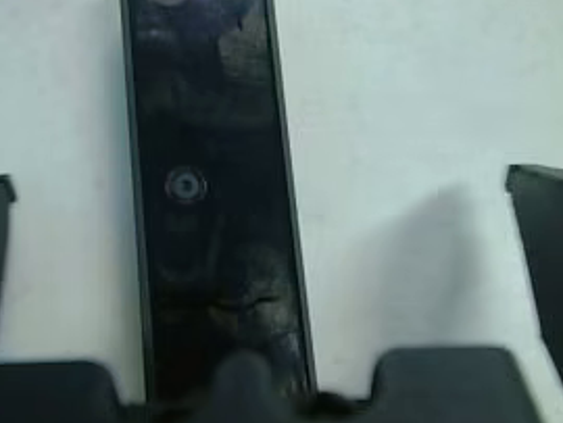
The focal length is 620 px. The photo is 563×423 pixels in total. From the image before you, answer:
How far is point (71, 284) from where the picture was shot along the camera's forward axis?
0.13 meters

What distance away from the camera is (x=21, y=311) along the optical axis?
128 millimetres

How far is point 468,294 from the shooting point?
0.14 m

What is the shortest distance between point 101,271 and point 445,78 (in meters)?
0.09

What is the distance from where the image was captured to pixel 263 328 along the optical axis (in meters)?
0.11

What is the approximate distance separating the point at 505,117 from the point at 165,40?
8.4 centimetres

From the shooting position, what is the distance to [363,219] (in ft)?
0.47

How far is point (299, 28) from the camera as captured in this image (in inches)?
5.86

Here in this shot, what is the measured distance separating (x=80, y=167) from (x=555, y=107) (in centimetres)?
11.5

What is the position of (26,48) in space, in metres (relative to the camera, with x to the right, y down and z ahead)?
(-0.058, -0.037, 0.138)

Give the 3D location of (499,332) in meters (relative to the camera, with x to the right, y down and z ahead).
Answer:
(0.050, 0.028, 0.143)

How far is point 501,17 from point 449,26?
0.01 m

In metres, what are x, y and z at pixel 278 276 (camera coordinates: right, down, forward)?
(-0.001, 0.012, 0.117)

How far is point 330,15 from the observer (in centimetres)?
15.1

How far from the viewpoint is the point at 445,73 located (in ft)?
0.50

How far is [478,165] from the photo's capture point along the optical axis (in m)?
0.15

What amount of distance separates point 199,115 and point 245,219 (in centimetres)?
2.3
